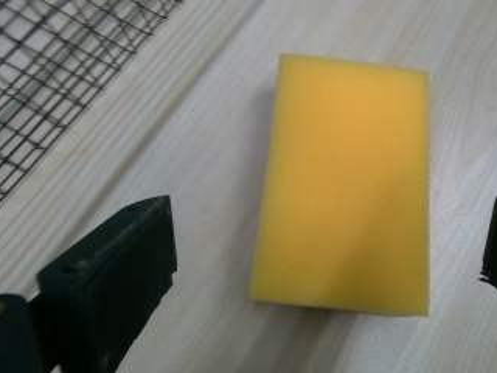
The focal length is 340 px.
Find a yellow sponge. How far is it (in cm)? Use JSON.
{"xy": [342, 257], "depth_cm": 13.0}
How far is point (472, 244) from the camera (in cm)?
16.9
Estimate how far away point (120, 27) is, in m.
0.182
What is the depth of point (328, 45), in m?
0.191
